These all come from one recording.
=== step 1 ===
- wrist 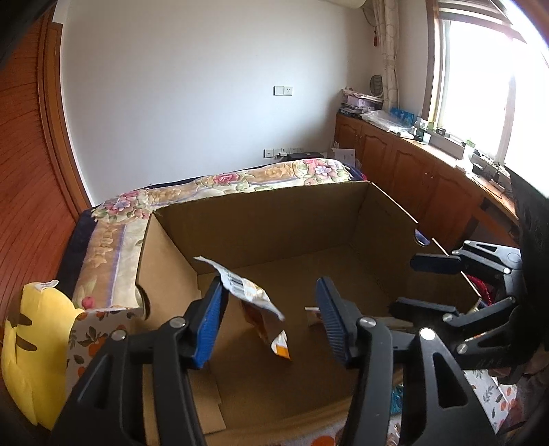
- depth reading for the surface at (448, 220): 101 cm
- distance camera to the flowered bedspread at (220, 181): 105 cm
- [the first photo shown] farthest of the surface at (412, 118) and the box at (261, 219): The surface at (412, 118)
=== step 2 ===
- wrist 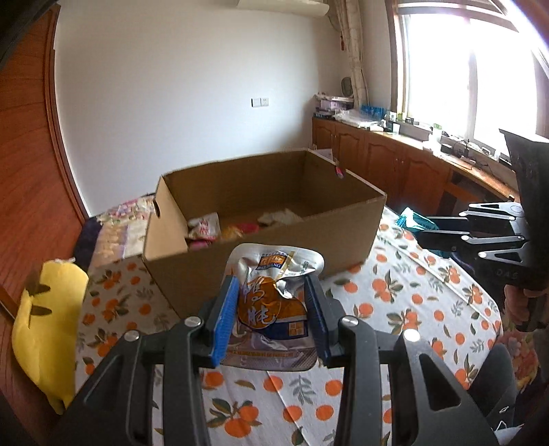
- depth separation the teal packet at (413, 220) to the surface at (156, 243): 4 cm
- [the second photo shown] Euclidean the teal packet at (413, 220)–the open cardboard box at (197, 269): 22 cm
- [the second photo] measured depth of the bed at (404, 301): 25 cm
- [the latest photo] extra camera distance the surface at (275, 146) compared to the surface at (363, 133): 60 cm
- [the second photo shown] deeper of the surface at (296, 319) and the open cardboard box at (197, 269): The open cardboard box at (197, 269)
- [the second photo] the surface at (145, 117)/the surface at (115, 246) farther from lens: The surface at (145, 117)
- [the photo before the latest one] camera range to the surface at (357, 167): 178 cm
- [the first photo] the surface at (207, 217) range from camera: 25 cm
